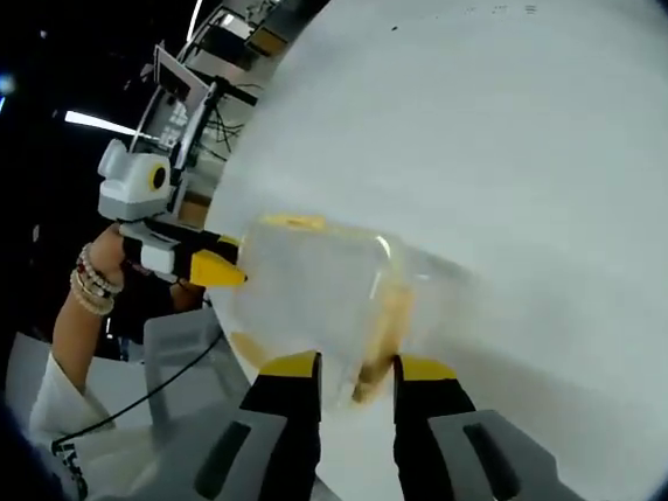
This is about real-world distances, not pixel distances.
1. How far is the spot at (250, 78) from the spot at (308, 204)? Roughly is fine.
Roughly 5285 mm.
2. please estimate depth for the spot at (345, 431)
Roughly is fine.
Roughly 192 mm.
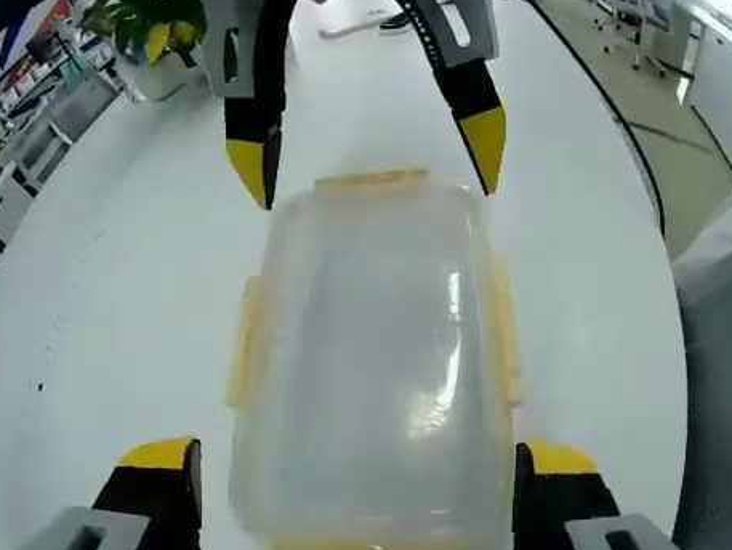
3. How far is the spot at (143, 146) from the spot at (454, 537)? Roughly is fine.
Roughly 639 mm.
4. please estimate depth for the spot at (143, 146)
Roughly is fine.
Roughly 454 mm.
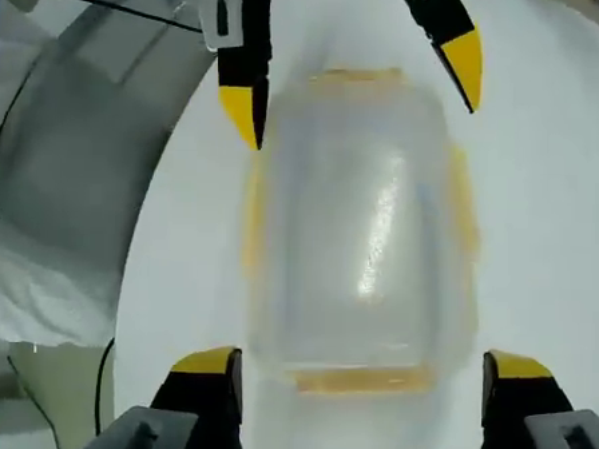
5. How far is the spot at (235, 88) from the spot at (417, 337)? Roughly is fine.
Roughly 192 mm.
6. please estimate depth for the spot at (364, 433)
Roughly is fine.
Roughly 155 mm.
